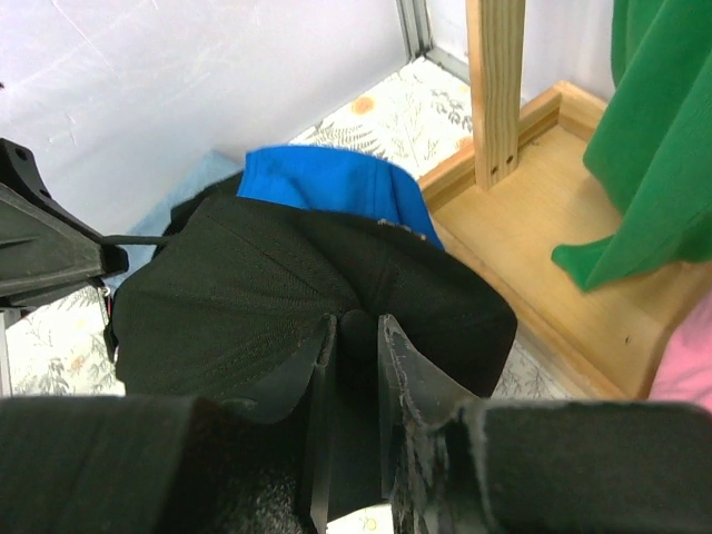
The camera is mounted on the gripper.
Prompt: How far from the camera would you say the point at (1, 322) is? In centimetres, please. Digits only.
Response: 59.2

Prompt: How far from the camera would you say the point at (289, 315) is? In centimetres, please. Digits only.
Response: 16.5

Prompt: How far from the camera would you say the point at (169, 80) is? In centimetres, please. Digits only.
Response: 53.7

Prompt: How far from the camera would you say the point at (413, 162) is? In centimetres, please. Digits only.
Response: 54.5

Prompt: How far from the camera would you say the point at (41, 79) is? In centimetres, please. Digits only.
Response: 47.0

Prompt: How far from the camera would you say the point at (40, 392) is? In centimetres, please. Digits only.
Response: 51.7

